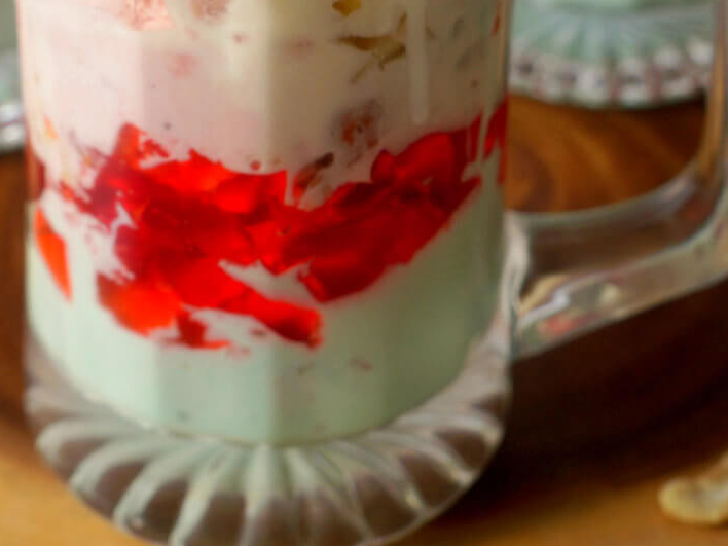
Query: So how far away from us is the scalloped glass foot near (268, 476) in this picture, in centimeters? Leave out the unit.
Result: 37.2
